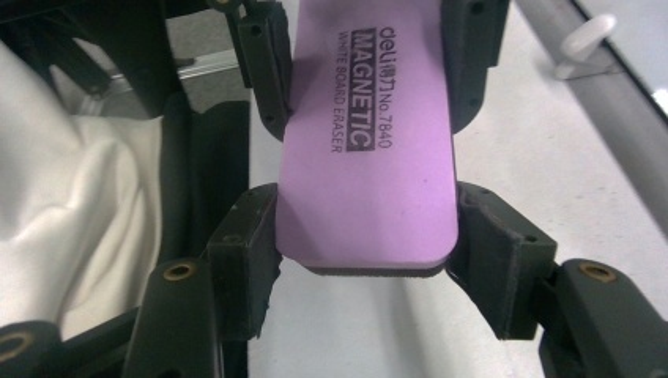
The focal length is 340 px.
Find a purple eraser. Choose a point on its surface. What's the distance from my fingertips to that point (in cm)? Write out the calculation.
Where the fingertips would meet: pixel (360, 208), depth ≈ 11.2 cm
Purple eraser: pixel (367, 205), depth ≈ 8.1 cm
Forward = object depth - fingertip depth = 8.1 - 11.2 = -3.1 cm
Right of the fingertips ≈ -0.1 cm
Down from the fingertips ≈ -0.3 cm
Distance = √(forward² + right² + down²) = √((-3.1)² + (-0.1)² + (-0.3)²) = 3.1 cm
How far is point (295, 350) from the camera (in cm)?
15.2
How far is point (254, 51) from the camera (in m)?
0.10
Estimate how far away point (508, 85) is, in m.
0.20
